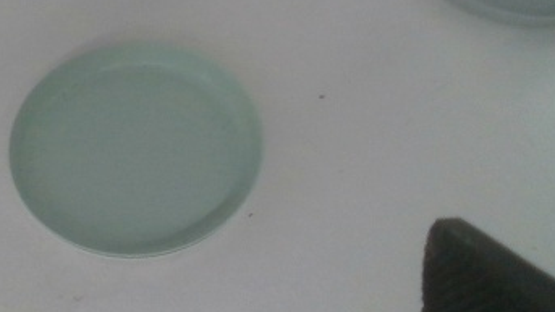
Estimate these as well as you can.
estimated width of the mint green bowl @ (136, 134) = 0.185 metres.
